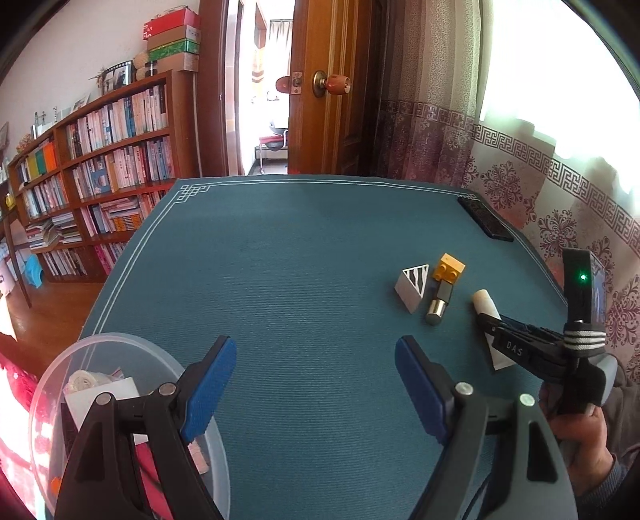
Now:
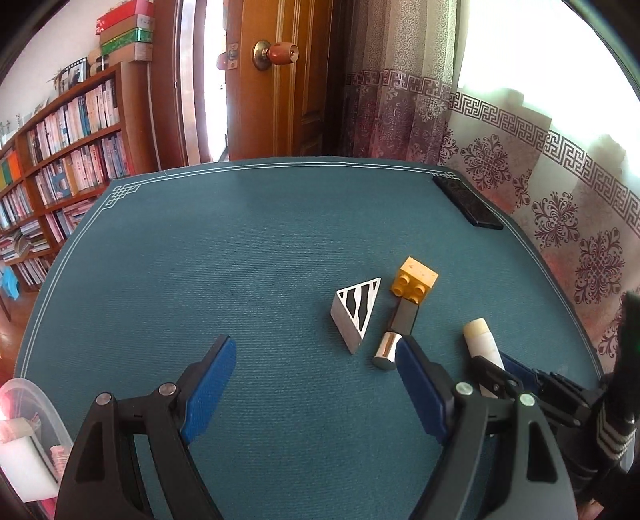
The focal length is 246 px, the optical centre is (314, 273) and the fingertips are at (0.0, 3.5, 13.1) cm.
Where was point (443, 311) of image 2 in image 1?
[468, 293]
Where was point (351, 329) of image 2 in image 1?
[413, 293]
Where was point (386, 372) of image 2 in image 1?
[434, 326]
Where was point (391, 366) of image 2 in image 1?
[437, 321]
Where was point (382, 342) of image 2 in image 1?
[431, 306]
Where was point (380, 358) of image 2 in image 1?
[431, 314]
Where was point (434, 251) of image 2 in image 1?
[461, 254]
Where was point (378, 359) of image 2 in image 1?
[429, 315]
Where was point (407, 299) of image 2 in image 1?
[445, 280]
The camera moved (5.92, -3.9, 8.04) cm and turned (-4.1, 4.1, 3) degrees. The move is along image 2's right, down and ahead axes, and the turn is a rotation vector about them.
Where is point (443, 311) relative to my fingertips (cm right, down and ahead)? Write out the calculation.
Match in image 1: (468, 293)
Lens distortion: large, but it mostly cancels out here
With the camera's turn undone = (468, 293) rotated by (4.1, -4.1, -3) degrees = (445, 268)
Disparity in y = 268 - 311 = -43 px
Pixels from centre = 268 - 273 = -5 px
Depth = (focal length * move down - pixels from centre * move ahead) / disparity = (246 * (-3.9) - (-5) * 8.04) / (-43) = (-959.4 - (-40.2)) / (-43) = -919.2 / (-43) = 21.4 cm
Right of the camera ≈ 12.5 cm
Down from the camera ≈ 3.7 cm
Offset = (right, down, depth) - fingertips = (12.5, 3.7, 21.4) - (0.0, 3.5, 13.1) = (12.5, 0.2, 8.3) cm
Between the fingers? no
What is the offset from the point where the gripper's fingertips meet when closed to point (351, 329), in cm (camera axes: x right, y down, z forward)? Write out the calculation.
Match in image 1: (413, 293)
Lens distortion: small
With the camera's turn undone = (413, 293) rotated by (4.1, -4.1, -3) degrees = (393, 270)
Disparity in y = 270 - 329 = -59 px
Pixels from centre = 270 - 273 = -3 px
Depth = (focal length * move down - pixels from centre * move ahead) / disparity = (246 * (-3.9) - (-3) * 8.04) / (-59) = (-959.4 - (-24.12)) / (-59) = -935.28 / (-59) = 15.9 cm
Right of the camera = (x - centre x) * depth / focal length = (351 - 314) * 15.9 / 246 = 2.4 cm
Down from the camera = (y - centre y) * depth / focal length = (329 - 273) * 15.9 / 246 = 3.6 cm
Offset = (right, down, depth) - fingertips = (2.4, 3.6, 15.9) - (0.0, 3.5, 13.1) = (2.4, 0.1, 2.8) cm
Between the fingers? no
